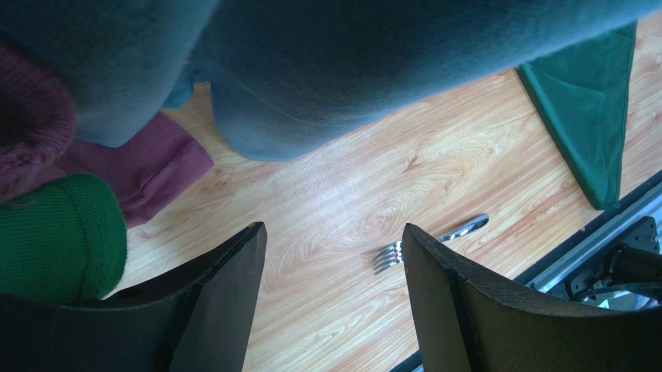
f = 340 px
What distance is there between the spot at [296, 309] and the fork at [471, 225] (centimetres)? 22.0cm
What's the z-distance of the fork at [471, 225] from the camera (centimetres)? 39.1cm
Who is nearer to the camera, the spot at [480, 153] or the spot at [296, 309]? The spot at [296, 309]
How long would a straight line from the spot at [212, 285] to the spot at [623, 205] be (centimetres)? 62.5cm
Which is farther out, the spot at [212, 285] or the spot at [540, 192]? The spot at [540, 192]
Is the spot at [623, 205] or the spot at [473, 98] the nearer one? The spot at [473, 98]
